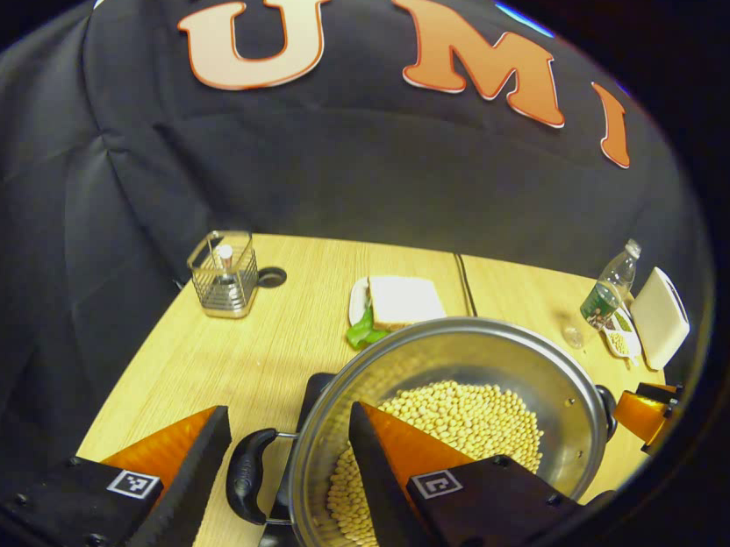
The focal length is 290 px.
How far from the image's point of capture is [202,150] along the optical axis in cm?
48.6

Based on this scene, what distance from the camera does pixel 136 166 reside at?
450 mm

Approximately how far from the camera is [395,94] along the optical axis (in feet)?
1.343

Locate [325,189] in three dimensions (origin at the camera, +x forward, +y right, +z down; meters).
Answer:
(0.557, -0.074, -0.198)

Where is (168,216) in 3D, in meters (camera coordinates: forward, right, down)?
(0.543, -0.461, -0.173)

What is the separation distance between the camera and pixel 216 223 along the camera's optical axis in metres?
0.619

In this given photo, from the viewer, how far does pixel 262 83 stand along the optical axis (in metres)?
0.392

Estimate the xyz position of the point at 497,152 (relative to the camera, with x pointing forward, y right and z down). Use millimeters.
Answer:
(462, 277, -263)

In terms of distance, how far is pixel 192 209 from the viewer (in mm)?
562

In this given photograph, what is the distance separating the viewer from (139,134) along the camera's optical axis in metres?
0.411

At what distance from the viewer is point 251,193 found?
564mm

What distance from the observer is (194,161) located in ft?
1.650
